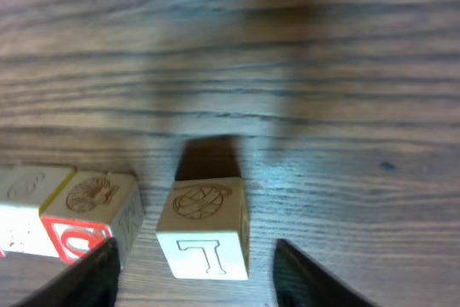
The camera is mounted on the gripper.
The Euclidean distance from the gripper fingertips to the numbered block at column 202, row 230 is 0.008 m.
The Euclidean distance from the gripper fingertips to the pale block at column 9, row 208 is 0.077 m.
